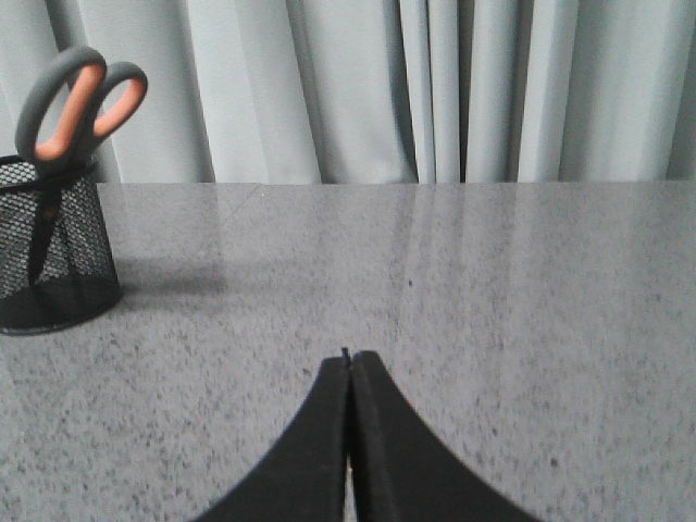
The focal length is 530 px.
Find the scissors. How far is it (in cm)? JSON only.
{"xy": [83, 129], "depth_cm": 29.9}
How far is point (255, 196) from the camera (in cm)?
57.4
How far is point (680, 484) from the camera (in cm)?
20.9
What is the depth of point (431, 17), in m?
0.548
